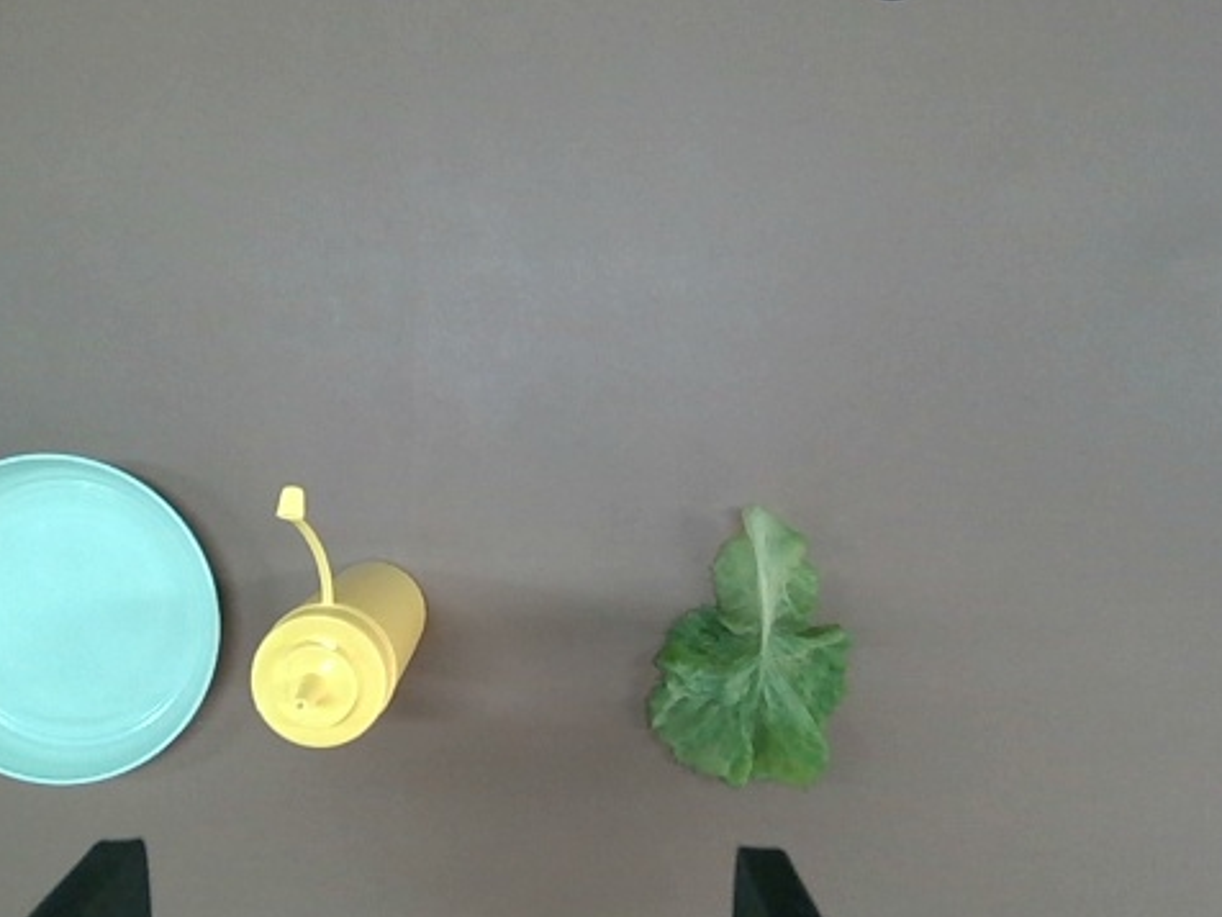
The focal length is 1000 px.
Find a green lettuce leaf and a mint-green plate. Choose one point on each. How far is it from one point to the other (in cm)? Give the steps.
Green lettuce leaf: at (753, 679), depth ≈ 59.2 cm
Mint-green plate: at (52, 589), depth ≈ 59.9 cm
Difference across the image ≈ 42.5 cm
Depth difference = 59.9 - 59.2 = 0.7 cm
Total distance = sqrt(difference across the image^2 + depth difference^2) = sqrt(42.5^2 + 0.7^2) = 42.5 cm
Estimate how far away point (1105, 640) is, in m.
0.602
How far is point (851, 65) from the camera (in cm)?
57.5
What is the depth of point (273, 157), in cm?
58.4
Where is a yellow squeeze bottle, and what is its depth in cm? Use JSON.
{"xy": [332, 661], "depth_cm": 43.2}
